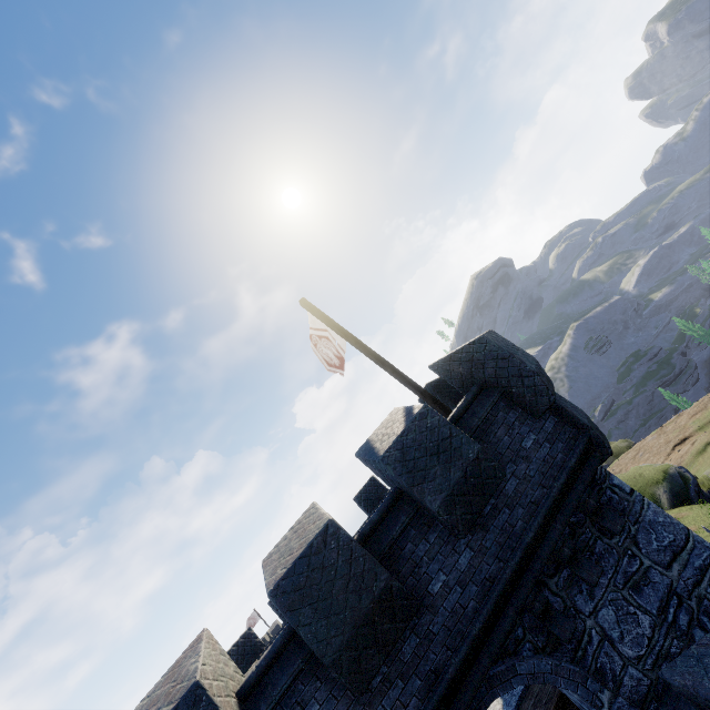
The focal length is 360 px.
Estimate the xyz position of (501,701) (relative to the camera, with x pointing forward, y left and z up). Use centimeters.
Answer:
(1194, -494, -1166)

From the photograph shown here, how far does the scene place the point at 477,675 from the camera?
514 cm

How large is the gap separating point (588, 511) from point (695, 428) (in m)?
62.0

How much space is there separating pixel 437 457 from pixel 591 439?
3131mm

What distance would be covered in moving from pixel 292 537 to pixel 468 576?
2.94m

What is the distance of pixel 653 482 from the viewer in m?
35.3

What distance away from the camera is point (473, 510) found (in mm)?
5773

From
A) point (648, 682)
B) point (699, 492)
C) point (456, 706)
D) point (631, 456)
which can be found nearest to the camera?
point (456, 706)

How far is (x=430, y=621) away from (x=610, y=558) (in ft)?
11.3

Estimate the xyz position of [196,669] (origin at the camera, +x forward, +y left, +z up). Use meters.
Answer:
(4.85, 2.16, -4.30)

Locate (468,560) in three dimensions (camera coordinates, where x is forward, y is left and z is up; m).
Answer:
(5.73, -1.84, -3.32)

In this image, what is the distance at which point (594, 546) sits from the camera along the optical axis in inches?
247

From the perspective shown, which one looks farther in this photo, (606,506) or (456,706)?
(606,506)

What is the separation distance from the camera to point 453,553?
19.0ft

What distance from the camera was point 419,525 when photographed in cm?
596

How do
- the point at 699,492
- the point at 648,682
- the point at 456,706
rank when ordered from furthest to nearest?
1. the point at 699,492
2. the point at 648,682
3. the point at 456,706

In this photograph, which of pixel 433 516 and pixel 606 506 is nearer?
pixel 433 516

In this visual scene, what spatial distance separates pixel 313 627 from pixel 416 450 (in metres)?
2.90

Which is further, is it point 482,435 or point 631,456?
point 631,456

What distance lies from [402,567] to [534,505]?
8.24 ft

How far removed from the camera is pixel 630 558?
6.21 meters

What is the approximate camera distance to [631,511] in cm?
655

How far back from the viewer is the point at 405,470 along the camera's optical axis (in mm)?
5855
